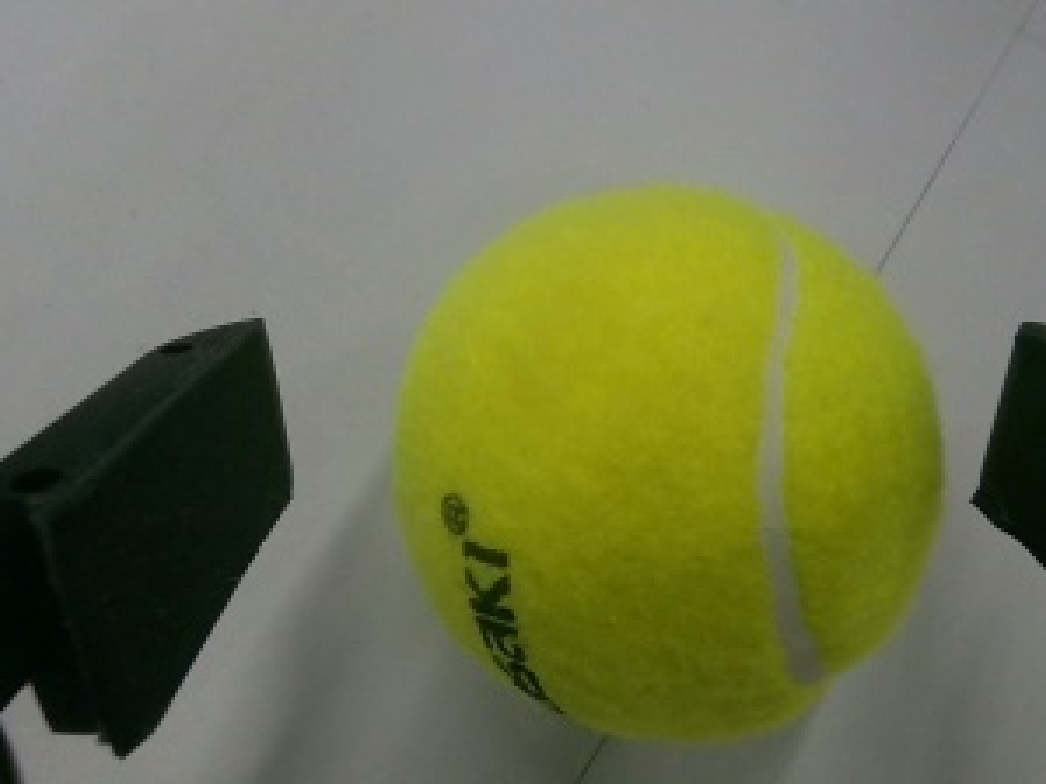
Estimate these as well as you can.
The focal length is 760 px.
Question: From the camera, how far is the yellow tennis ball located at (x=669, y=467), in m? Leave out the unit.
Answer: 0.064

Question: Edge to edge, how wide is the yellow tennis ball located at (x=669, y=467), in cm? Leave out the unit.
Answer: 5.6

